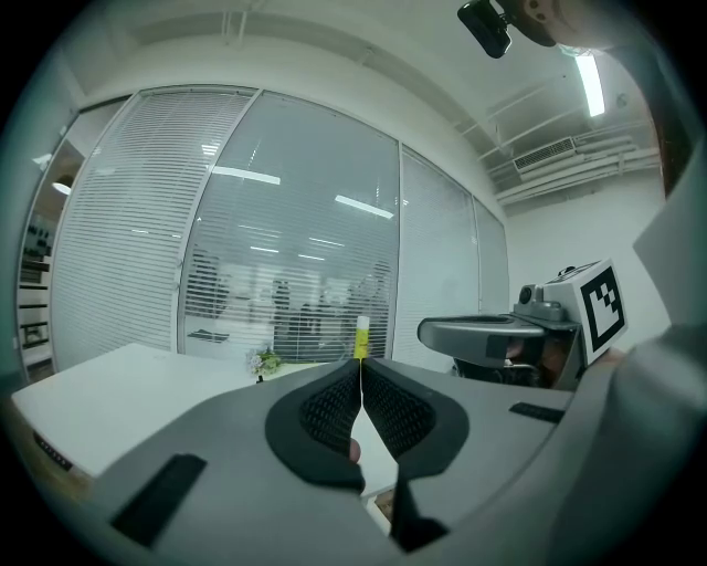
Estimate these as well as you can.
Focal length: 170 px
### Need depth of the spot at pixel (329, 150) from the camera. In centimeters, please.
82.5

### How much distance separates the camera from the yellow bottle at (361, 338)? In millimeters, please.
704

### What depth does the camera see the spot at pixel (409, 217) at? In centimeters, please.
104.6

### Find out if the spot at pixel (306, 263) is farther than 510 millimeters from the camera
Yes

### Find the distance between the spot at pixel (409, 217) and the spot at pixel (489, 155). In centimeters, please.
248.8

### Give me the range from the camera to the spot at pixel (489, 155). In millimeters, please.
1826

